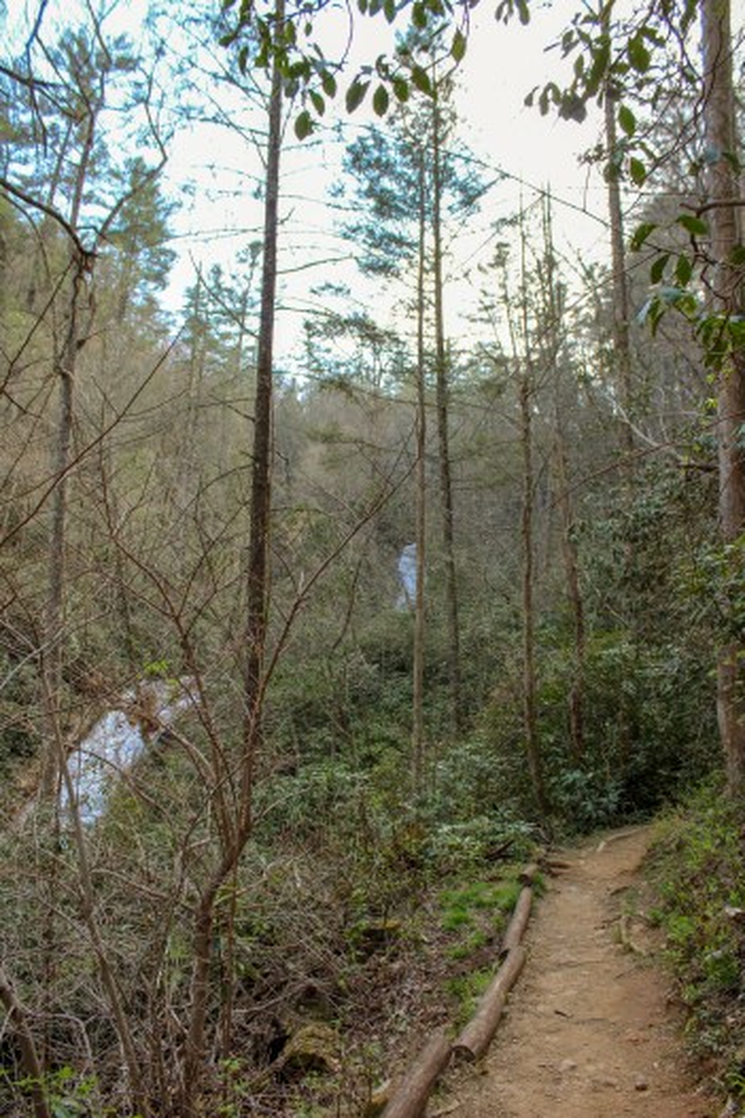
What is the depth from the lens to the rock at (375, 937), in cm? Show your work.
Opposite edges: (356, 949), (400, 923)
Physical size across the line of sight ~ 40.9 cm
Apparent size = sqrt((400 - 356)**2 + (949 - 923)**2) = 51 px
Focal length ~ 820 px
Distance = focal length * physical size / apparent size = 820 * 40.9 / 51 = 657.6 cm
